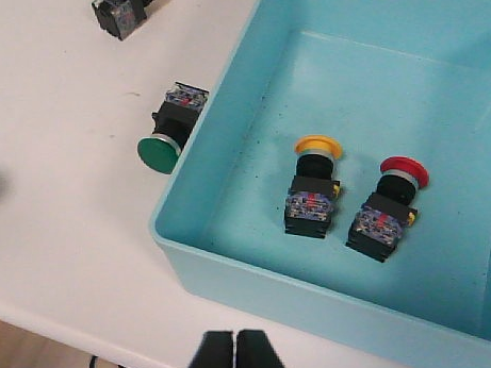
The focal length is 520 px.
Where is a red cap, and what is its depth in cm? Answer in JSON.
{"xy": [405, 164], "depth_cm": 40.7}
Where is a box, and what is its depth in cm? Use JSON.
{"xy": [460, 86], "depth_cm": 48.5}
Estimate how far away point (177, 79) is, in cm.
49.7
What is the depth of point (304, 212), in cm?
39.4
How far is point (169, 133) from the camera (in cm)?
43.2
